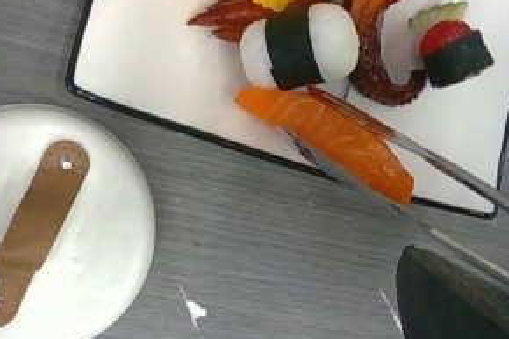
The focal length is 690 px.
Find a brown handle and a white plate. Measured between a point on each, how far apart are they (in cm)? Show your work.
Brown handle: at (50, 197), depth ≈ 27.6 cm
White plate: at (146, 65), depth ≈ 30.0 cm
Offset across the image ≈ 6.7 cm
Depth offset = 30.0 - 27.6 = 2.4 cm
Straight-line distance = √(offset across the image² + depth offset²) = √(6.7² + 2.4²) = 7.1 cm
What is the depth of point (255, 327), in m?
0.334
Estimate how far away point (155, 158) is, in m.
0.320
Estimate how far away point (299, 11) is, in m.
0.280
